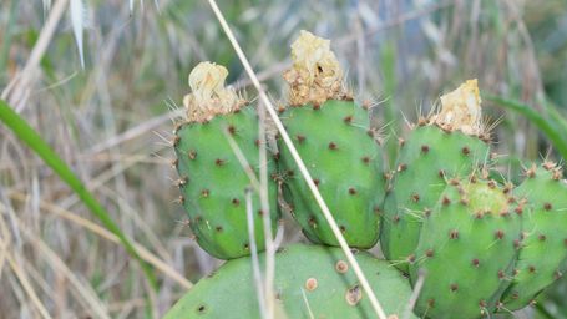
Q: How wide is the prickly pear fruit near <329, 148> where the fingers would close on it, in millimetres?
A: 37 millimetres
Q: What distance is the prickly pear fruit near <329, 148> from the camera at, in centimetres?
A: 55.7 centimetres
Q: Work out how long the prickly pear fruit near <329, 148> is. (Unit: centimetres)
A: 8.3 centimetres
